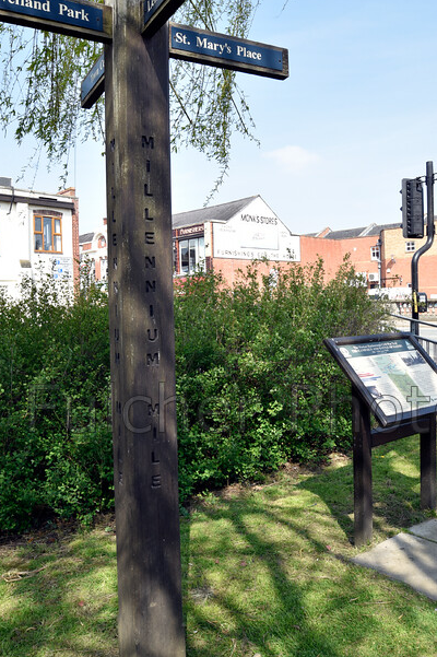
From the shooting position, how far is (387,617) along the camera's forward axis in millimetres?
3272

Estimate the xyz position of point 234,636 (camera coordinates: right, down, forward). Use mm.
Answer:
(85, 1680, 3141)

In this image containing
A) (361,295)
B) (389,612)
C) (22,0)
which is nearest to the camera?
(22,0)

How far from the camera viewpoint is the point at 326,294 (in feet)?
24.3

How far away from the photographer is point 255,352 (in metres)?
5.92

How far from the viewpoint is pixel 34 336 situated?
5363 mm

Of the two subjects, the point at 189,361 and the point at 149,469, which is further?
the point at 189,361

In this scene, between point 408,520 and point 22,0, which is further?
point 408,520

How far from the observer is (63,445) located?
15.8 ft

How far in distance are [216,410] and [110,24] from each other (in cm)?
389

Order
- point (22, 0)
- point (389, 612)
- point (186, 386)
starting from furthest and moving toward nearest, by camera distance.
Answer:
point (186, 386) > point (389, 612) > point (22, 0)

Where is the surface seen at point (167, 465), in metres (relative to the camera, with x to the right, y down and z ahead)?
(-0.23, 0.62, 2.57)

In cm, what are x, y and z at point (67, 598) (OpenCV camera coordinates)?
(-95, 168, 356)

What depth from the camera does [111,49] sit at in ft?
8.14

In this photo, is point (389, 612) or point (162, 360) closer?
point (162, 360)

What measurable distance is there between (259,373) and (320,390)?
3.37 feet

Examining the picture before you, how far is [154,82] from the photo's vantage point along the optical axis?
244cm

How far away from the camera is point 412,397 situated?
4378mm

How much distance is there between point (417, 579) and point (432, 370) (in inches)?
68.6

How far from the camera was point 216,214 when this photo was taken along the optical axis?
191 feet

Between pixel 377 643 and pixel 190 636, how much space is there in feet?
3.27

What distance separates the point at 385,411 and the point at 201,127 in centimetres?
246

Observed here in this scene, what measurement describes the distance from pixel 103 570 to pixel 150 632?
148 cm
